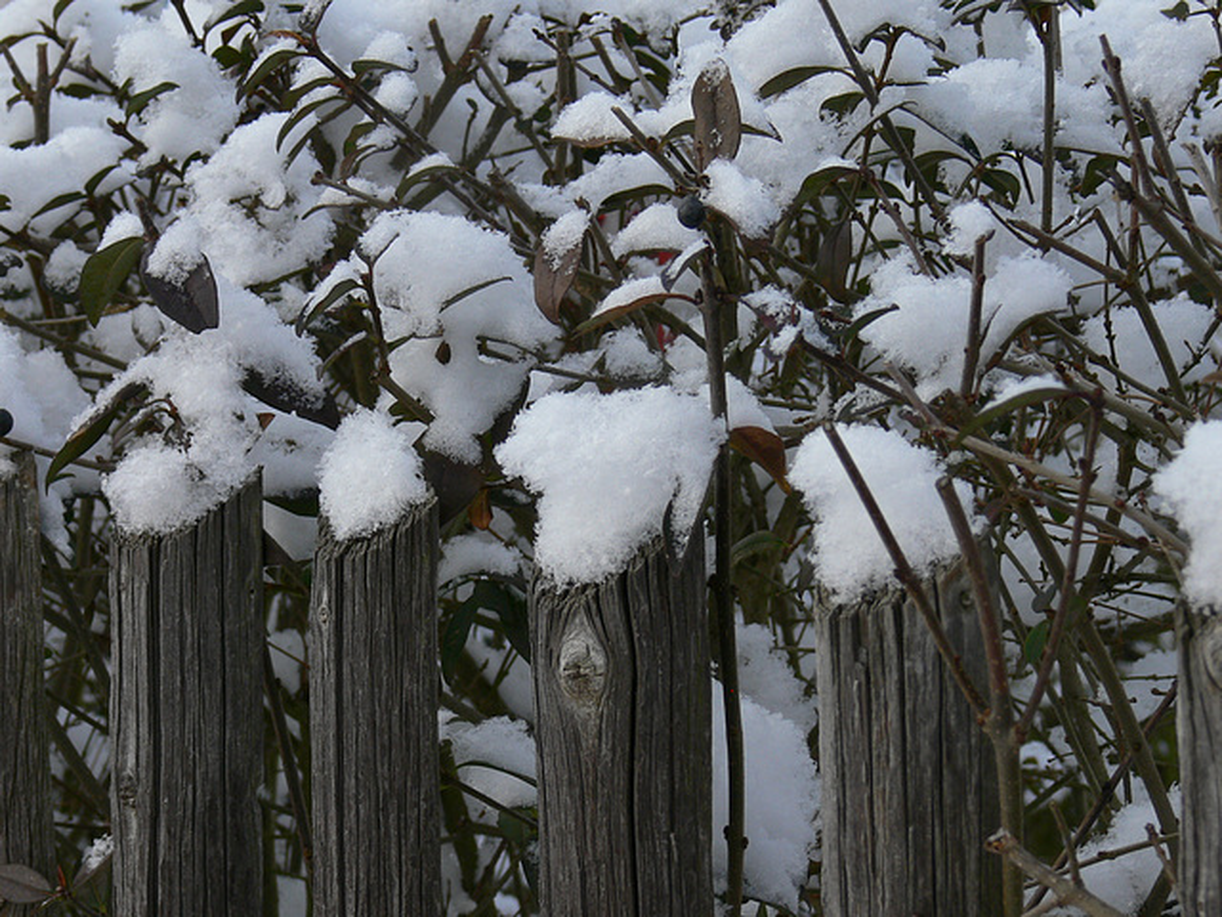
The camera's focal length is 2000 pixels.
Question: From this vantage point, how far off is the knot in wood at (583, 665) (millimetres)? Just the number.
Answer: 731

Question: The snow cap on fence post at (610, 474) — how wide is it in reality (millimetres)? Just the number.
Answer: 73

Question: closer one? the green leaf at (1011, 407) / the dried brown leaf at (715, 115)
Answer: green leaf

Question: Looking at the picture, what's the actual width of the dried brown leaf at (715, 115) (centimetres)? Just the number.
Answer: 1.8

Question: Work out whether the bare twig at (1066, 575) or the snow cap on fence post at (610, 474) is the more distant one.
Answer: snow cap on fence post

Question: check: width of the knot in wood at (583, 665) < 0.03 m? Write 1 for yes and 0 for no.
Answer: 1

